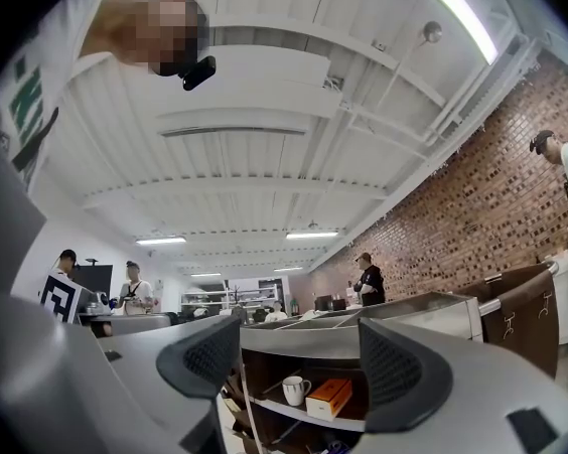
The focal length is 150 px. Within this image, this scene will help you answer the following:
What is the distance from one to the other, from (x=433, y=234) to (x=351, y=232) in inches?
84.59

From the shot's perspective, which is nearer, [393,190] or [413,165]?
[413,165]

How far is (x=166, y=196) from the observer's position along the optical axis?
7.469ft

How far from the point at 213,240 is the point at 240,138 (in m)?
2.607

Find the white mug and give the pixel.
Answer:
[293,390]

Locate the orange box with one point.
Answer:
[327, 396]

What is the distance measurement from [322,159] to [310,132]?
1.605ft

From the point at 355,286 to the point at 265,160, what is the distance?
2.237m

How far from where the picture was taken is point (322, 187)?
7.797 ft

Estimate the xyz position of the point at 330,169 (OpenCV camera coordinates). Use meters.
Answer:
(0.715, -0.905, 2.248)

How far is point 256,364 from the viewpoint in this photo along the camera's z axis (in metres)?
0.511

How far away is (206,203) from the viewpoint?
2.635 m

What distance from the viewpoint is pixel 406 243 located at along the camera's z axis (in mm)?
2176

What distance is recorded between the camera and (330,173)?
232.2 cm

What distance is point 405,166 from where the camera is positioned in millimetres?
2148

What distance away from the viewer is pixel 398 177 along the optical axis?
235.6 cm

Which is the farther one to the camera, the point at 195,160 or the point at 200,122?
the point at 195,160

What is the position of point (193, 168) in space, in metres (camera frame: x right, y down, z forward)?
(-1.251, -0.817, 1.933)

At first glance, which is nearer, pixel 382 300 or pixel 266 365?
pixel 266 365
